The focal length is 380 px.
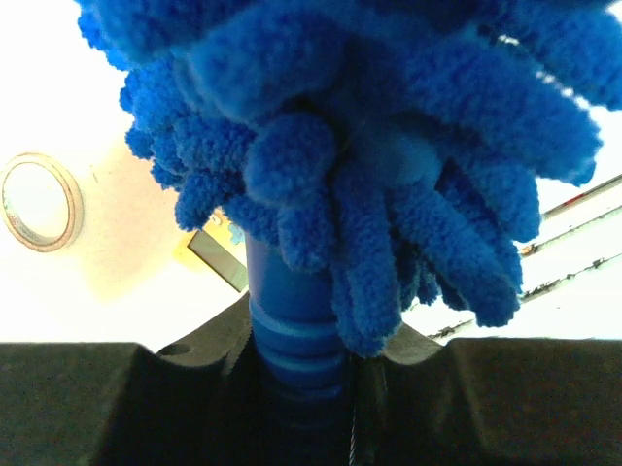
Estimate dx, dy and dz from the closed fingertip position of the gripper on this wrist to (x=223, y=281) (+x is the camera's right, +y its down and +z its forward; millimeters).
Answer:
(-72, 23, 170)

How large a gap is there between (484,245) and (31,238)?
43.3cm

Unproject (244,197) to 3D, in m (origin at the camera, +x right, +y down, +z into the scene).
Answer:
(-0.012, -0.006, 0.068)

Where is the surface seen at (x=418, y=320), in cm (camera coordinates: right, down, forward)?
(8.2, 6.7, 29.1)

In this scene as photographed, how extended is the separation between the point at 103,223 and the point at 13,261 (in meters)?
0.127

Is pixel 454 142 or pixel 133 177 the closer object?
pixel 454 142

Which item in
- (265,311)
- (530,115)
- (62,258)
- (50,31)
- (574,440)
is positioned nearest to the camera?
(574,440)

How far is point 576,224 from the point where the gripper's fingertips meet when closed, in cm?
20.8

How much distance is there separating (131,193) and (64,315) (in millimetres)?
159

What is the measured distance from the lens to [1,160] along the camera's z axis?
0.366 m

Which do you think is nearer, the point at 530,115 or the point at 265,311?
the point at 530,115

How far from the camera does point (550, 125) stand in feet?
0.170

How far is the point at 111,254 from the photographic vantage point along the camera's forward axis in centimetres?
35.6

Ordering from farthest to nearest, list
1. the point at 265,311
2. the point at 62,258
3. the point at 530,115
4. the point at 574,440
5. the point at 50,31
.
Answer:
the point at 62,258 > the point at 50,31 > the point at 265,311 > the point at 530,115 > the point at 574,440

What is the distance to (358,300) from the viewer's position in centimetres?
6.3

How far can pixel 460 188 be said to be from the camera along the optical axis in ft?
0.218

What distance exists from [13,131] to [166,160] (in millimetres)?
392

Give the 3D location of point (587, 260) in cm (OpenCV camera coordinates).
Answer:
(18.7, 1.9, 25.6)

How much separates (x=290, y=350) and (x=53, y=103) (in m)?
0.370

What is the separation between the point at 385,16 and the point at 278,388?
7.7cm

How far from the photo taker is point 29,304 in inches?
15.57

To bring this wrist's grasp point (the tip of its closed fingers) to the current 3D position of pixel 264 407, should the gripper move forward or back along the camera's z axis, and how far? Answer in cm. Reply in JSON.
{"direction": "back", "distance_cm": 5.6}

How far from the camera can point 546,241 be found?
0.852ft

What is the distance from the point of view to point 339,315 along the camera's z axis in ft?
0.229

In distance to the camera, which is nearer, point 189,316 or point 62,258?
point 189,316

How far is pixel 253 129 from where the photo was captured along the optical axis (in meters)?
0.059

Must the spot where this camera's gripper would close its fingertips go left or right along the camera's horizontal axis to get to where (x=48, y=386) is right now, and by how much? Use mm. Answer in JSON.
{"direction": "left", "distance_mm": 20}
